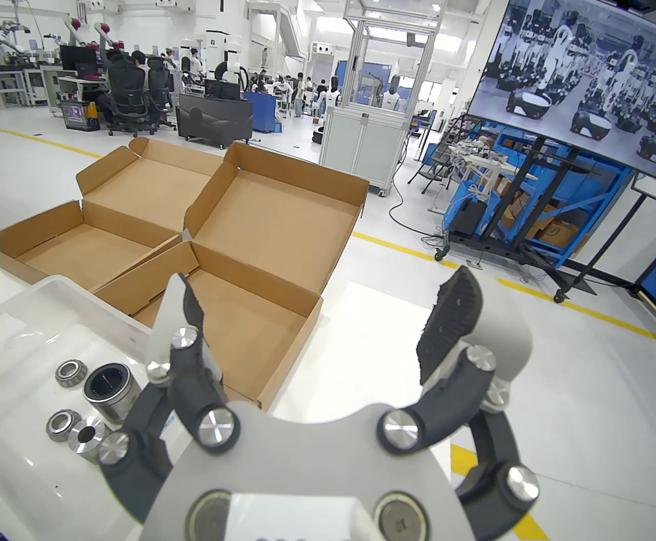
Along the viewing direction, how far away is the spot at (296,215)? I need it in centimeters. around 51.5 cm
Which would the camera see as farther away: the spot at (362,355) or the spot at (551,335)? the spot at (551,335)
The spot at (397,369) or the spot at (87,67), farther from camera? the spot at (87,67)
